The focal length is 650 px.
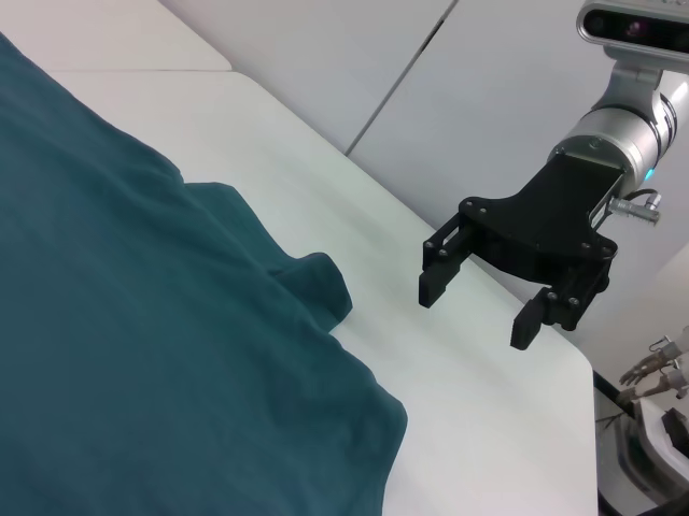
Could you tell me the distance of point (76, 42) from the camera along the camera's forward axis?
62.7 cm

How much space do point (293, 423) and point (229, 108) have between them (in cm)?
44.5

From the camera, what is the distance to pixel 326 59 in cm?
83.0

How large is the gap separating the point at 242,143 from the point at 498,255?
1.149 ft

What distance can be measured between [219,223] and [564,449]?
35.6 cm

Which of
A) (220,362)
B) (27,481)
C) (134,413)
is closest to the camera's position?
(27,481)

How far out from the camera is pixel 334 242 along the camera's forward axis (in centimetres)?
62.7

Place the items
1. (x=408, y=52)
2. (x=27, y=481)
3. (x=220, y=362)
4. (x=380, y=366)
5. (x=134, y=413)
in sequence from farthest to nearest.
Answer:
(x=408, y=52) > (x=380, y=366) > (x=220, y=362) > (x=134, y=413) > (x=27, y=481)

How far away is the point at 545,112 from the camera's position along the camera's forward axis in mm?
752

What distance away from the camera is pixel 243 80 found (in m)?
0.838

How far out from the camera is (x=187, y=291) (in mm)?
430

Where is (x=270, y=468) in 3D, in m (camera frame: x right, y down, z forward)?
(-0.036, 0.112, 0.357)

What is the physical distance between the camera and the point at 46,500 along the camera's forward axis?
0.272 m

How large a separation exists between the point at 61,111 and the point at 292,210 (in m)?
0.217

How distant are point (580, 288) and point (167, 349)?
0.784ft

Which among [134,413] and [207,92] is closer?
[134,413]

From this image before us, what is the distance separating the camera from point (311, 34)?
0.826 metres

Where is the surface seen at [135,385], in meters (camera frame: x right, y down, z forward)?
(-0.106, 0.064, 0.345)

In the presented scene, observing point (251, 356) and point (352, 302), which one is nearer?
point (251, 356)

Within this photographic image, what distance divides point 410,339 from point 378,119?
360 mm

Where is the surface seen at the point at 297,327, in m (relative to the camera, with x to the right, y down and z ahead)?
(-0.028, 0.045, 0.457)

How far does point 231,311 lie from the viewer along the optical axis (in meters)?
0.438

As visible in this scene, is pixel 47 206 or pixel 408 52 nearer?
pixel 47 206
